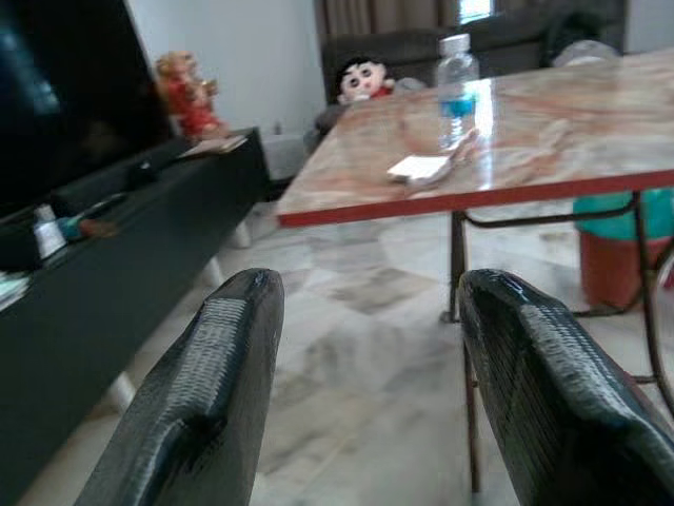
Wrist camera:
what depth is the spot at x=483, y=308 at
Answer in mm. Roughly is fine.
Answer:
About 85 millimeters
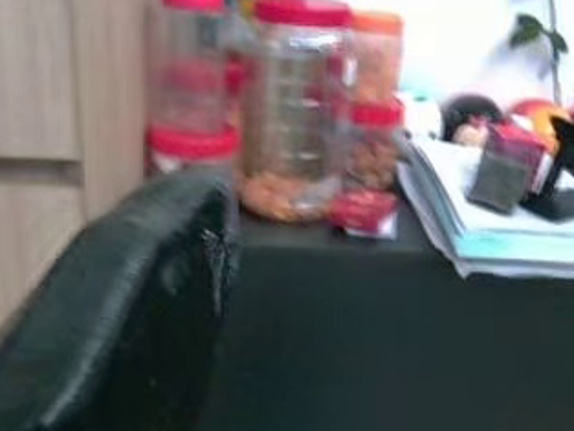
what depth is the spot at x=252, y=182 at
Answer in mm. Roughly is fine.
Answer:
About 930 millimeters
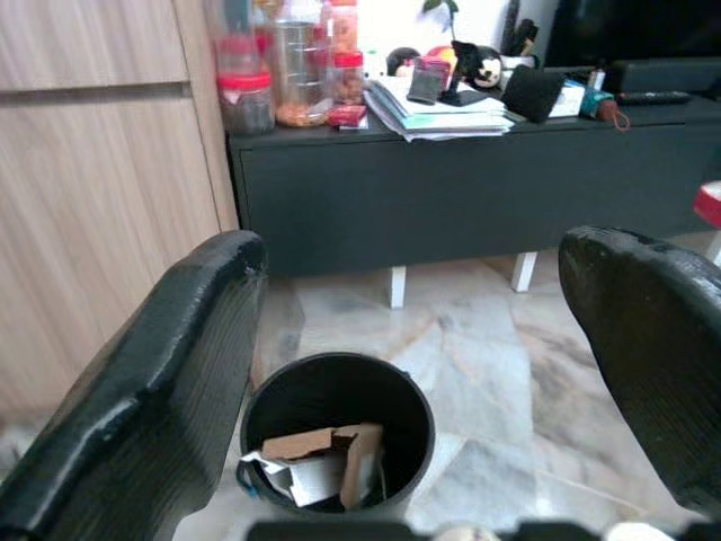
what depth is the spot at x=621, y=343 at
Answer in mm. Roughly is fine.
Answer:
About 80 millimeters
